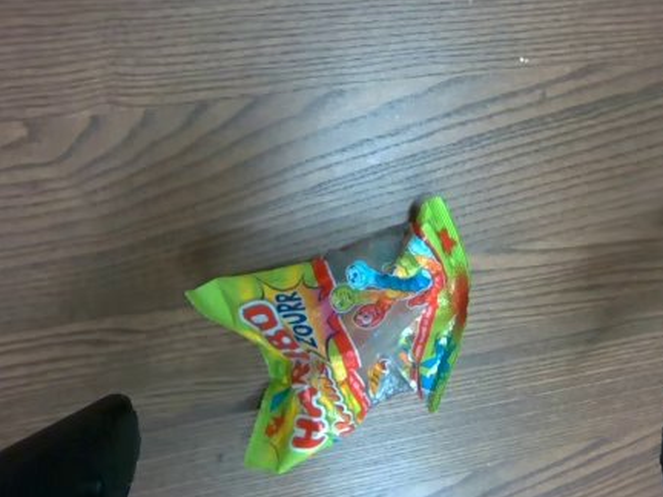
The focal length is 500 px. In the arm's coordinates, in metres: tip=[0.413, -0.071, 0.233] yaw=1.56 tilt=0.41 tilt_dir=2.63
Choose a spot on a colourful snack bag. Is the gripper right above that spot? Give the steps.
Colourful snack bag: pixel (352, 316)
Going straight down, the gripper lands at: (322, 271)
Offset right in the picture ~ 0.016 m
Offset up in the picture ~ -0.025 m
Picture right, in the arm's axes = (cos(yaw), sin(yaw)) = (cos(1.56), sin(1.56)) = (0.011, 1.000)
Picture up, in the arm's axes = (-sin(yaw), cos(yaw)) = (-1.000, 0.011)
Move = offset right * picture right + offset up * picture up = 0.016 * (0.011, 1.000) + (-0.025) * (-1.000, 0.011) = (0.025, 0.016) m
New position = tip + move = (0.413, -0.071) + (0.025, 0.016) = (0.438, -0.055) m
Length of the move = sqrt(0.025**2 + 0.016**2) = 0.030 m
Lined up (within 0.02 m)? 0.030 >= 0.02, so no
